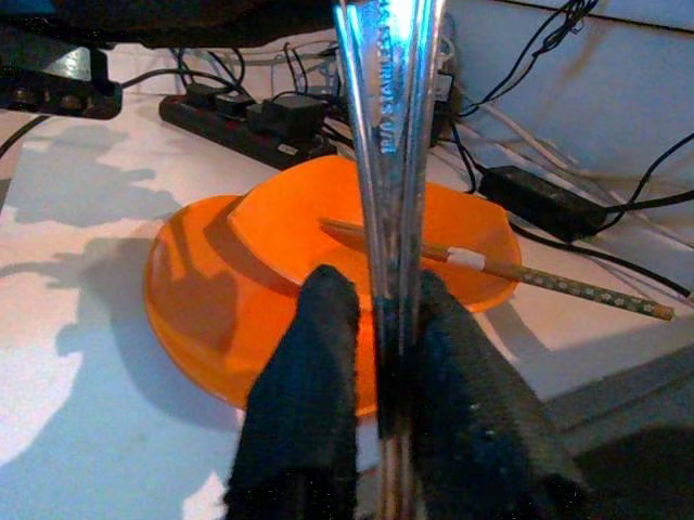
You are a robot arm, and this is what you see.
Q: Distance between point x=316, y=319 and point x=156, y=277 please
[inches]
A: 9.0
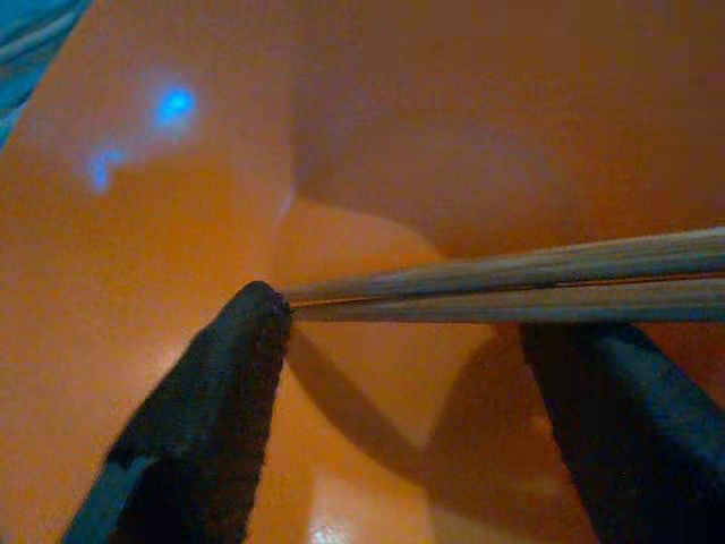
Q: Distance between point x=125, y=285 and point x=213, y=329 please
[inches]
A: 2.4
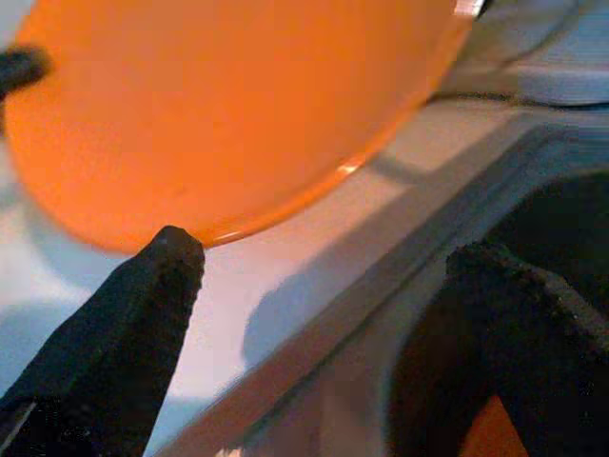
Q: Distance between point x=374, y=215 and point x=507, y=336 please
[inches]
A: 7.2
